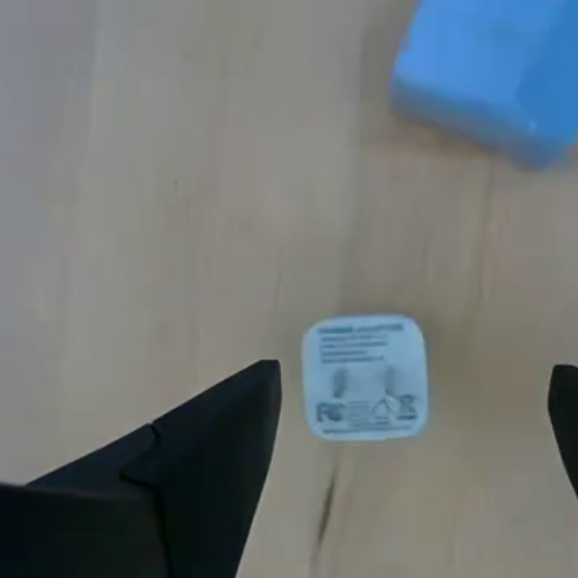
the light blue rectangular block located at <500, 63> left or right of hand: Right.
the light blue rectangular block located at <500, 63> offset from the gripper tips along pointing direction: 62 mm.
